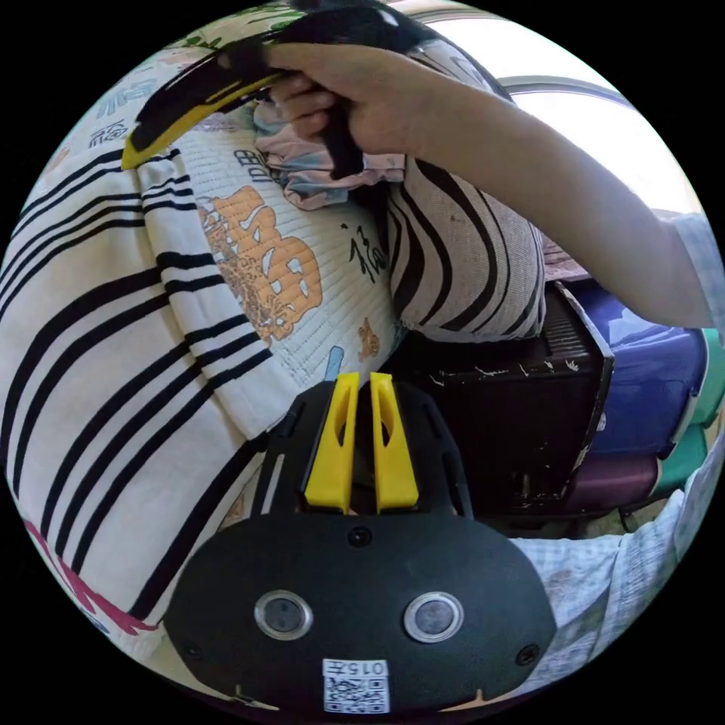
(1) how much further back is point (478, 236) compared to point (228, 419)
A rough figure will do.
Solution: Depth difference is 8 cm.
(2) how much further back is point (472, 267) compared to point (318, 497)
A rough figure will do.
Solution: Depth difference is 16 cm.
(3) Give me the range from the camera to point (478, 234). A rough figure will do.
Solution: Looks like 21 cm.
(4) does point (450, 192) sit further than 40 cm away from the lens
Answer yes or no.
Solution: no
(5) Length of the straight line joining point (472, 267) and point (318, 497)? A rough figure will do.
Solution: Somewhere around 27 cm.
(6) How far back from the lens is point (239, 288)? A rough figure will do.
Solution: Its depth is about 15 cm.
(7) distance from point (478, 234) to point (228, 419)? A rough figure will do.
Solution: Close to 32 cm.
